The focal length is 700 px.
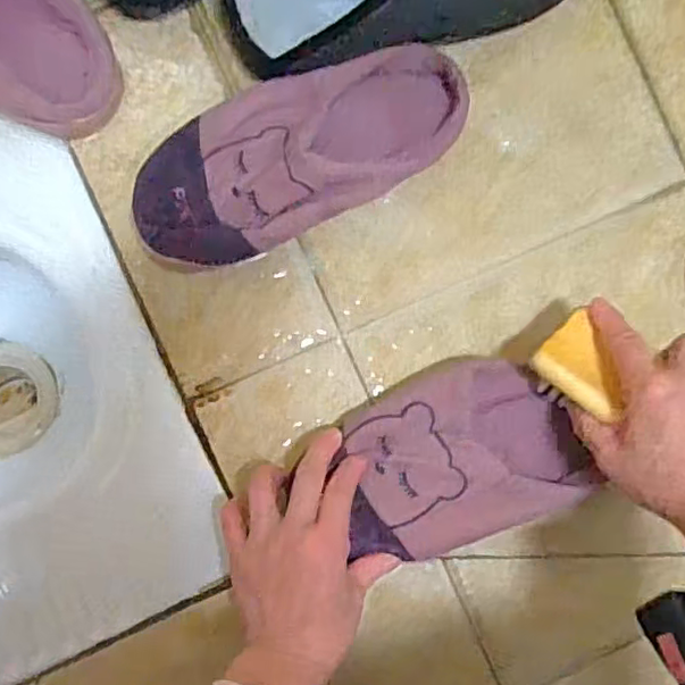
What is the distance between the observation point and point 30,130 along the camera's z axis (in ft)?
1.619

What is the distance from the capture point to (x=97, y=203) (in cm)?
50.4

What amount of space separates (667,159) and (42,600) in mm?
575

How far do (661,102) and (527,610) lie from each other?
0.401 meters

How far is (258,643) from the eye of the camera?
40.6 cm

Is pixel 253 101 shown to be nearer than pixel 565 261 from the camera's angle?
Yes

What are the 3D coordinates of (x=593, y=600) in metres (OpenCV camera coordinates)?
(0.184, 0.191, 0.520)

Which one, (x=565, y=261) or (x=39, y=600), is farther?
(x=565, y=261)

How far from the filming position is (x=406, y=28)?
53.6cm

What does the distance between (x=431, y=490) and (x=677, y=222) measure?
284mm

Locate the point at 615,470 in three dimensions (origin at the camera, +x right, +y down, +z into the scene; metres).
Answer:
(0.164, 0.079, 0.434)

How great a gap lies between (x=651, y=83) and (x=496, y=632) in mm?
434

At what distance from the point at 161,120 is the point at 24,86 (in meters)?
0.095

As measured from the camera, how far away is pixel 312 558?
0.427 meters

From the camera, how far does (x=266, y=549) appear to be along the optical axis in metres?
0.433

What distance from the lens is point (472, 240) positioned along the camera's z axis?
0.542 metres

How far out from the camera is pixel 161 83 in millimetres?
514

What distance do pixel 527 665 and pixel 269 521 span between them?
0.232 metres

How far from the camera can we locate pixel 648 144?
1.877 feet

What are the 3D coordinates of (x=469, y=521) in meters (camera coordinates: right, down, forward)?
(0.088, 0.126, 0.491)
